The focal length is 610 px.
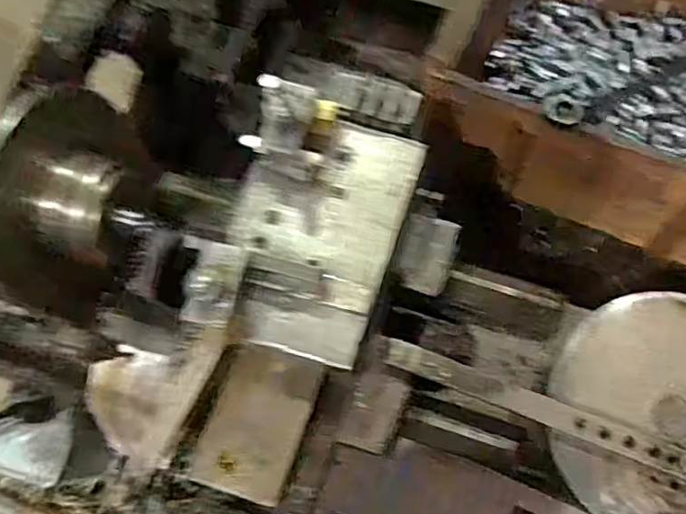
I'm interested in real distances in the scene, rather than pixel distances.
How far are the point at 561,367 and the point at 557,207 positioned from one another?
0.656ft

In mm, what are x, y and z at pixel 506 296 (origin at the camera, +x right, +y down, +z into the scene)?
(138, 33, 495)

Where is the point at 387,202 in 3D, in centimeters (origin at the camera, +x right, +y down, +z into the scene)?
(3.4, -3.8, 44.8)

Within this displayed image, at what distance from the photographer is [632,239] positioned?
57.4cm

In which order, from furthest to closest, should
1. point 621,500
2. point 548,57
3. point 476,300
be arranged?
point 548,57, point 476,300, point 621,500

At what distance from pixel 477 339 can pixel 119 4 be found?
0.458 metres

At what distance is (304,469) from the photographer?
1.449ft

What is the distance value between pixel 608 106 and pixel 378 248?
32.1 centimetres

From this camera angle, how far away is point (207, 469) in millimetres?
440

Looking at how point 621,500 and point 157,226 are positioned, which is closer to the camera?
point 621,500

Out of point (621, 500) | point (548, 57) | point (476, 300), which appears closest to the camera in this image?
point (621, 500)

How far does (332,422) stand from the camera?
0.447 m

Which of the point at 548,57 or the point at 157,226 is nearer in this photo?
the point at 157,226

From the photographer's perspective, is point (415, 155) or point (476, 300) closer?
point (415, 155)

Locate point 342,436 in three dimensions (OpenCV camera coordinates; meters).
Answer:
(0.000, 0.135, 0.446)

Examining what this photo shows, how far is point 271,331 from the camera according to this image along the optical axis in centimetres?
42.5

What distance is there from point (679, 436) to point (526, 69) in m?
0.404

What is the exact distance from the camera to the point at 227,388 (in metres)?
0.453

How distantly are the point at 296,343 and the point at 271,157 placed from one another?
133 mm

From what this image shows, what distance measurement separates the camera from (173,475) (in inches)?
17.39

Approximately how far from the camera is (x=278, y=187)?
0.459 meters

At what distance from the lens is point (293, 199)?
458mm

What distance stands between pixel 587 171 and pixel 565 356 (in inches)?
7.46
